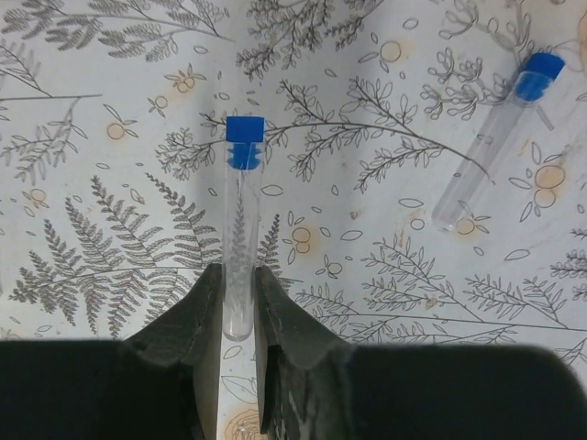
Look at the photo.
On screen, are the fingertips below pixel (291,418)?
no
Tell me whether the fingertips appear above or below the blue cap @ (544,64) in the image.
below
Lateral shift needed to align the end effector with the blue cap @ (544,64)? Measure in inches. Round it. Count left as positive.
-5
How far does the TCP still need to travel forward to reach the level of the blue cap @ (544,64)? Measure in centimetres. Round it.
8
